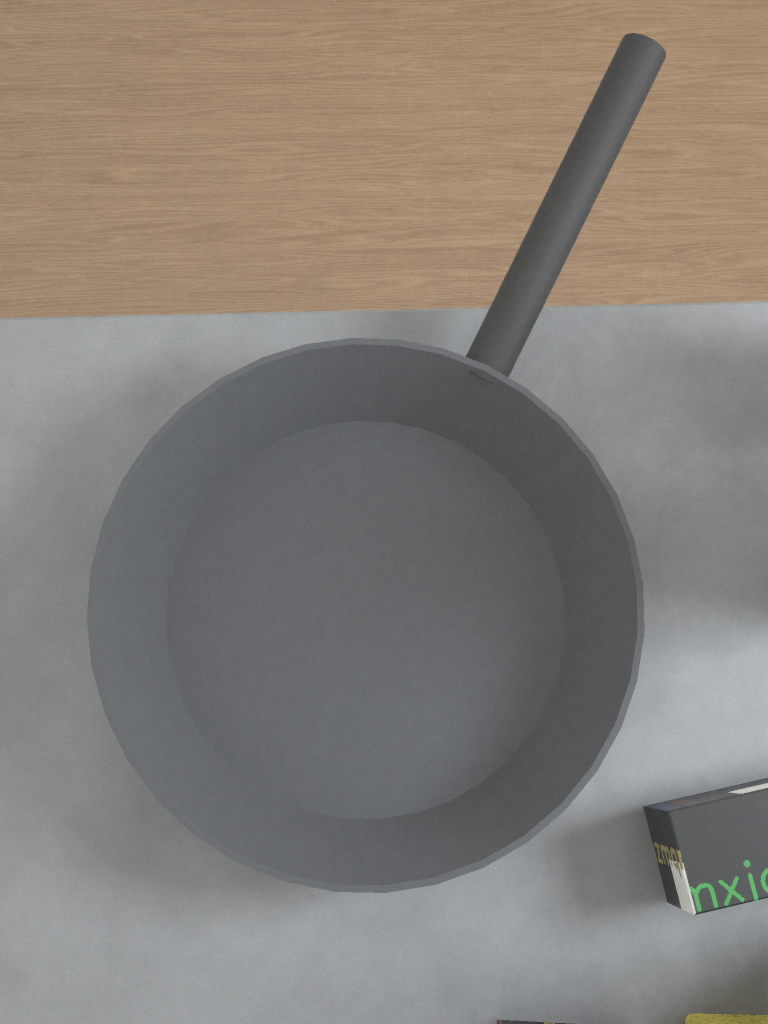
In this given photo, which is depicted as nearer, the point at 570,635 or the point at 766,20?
the point at 570,635

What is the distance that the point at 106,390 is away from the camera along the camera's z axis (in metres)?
0.56

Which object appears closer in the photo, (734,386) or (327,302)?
(734,386)

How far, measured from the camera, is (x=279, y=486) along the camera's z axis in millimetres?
543

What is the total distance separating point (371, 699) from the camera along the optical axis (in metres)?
0.52

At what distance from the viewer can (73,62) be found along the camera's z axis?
1.64 metres

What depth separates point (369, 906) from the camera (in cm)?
50.9

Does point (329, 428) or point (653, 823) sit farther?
point (329, 428)

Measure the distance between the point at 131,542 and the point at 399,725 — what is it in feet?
0.48

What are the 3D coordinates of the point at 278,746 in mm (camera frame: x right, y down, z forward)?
(-48, 106, 518)

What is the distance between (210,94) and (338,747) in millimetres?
1337

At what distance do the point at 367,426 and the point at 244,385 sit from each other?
0.219 feet

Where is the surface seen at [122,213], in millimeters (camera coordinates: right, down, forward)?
(-364, -416, 1592)

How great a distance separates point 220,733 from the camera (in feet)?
1.70

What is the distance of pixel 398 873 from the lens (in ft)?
1.56

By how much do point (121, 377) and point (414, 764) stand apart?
0.23 m

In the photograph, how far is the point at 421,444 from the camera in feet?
1.80
